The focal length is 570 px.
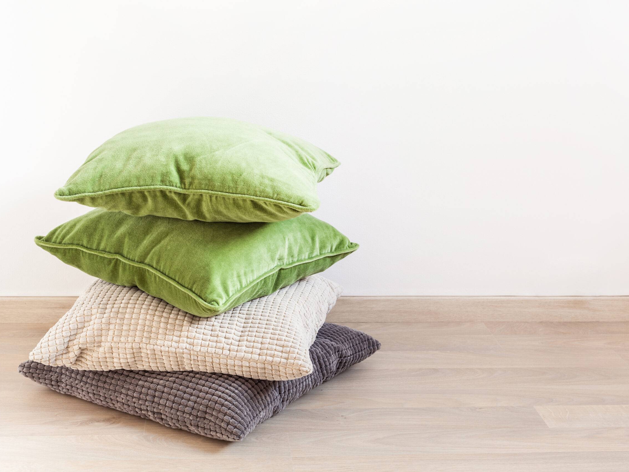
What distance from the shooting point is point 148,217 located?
1057mm

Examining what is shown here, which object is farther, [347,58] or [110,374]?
[347,58]

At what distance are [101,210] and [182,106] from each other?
13.9 inches

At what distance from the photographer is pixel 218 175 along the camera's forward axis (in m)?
0.90

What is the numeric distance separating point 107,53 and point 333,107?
529mm

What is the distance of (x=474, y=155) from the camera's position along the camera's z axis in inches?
54.9

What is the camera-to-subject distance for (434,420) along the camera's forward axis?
1.02 m

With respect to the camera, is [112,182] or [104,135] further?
[104,135]

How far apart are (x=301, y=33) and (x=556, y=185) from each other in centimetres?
73

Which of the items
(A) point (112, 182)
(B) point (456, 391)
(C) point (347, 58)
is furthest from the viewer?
(C) point (347, 58)

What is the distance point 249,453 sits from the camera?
916 millimetres

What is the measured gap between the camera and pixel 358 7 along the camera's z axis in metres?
1.29

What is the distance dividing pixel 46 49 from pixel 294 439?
39.7 inches

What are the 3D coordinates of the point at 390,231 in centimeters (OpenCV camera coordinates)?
(19, -1, 143)

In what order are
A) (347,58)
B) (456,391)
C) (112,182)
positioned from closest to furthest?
1. (112,182)
2. (456,391)
3. (347,58)

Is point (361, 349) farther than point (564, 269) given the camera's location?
No

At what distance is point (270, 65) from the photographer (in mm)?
1314

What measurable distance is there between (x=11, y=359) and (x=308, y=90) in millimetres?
887

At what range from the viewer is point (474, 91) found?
4.44 feet

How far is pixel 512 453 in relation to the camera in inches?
36.2

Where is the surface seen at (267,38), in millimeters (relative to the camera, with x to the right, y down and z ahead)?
(-106, -451, 1299)

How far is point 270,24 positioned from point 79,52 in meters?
0.44

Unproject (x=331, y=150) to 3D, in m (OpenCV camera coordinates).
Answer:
(0.04, -0.20, 1.37)
